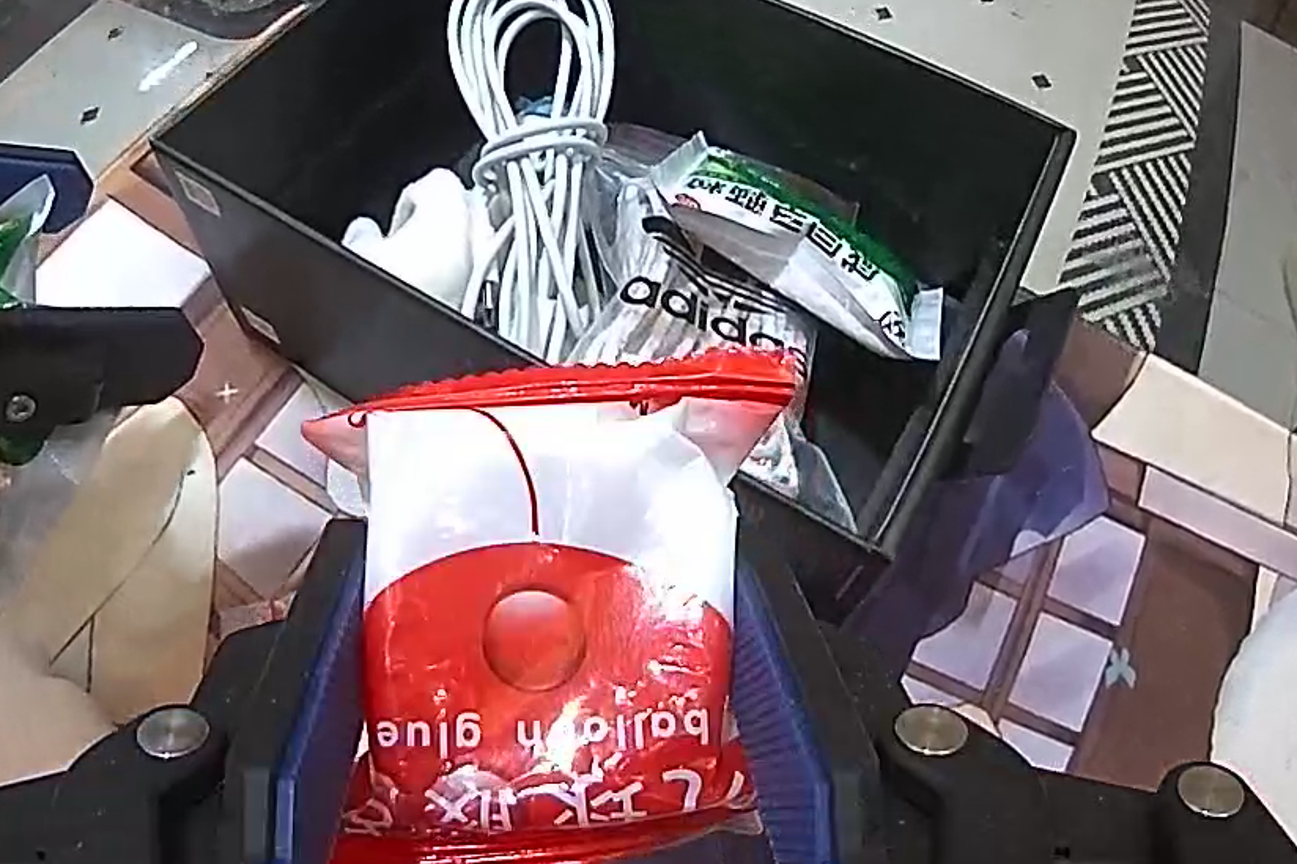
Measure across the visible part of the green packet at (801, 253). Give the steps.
Actual size: about 2.2 cm
Edge pixels: (776, 292), (829, 211)
Size in the image = sqrt((829 - 776)^2 + (292 - 211)^2) = 97 px
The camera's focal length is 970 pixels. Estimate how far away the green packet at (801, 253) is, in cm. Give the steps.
Distance = focal length * actual size / size in the image = 970 * 2.2 / 97 = 22.0 cm
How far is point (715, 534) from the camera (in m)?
0.11
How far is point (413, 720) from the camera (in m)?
0.10
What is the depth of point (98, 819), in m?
0.06
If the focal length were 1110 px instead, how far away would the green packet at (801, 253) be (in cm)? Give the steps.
Distance = focal length * actual size / size in the image = 1110 * 2.2 / 97 = 25.2 cm
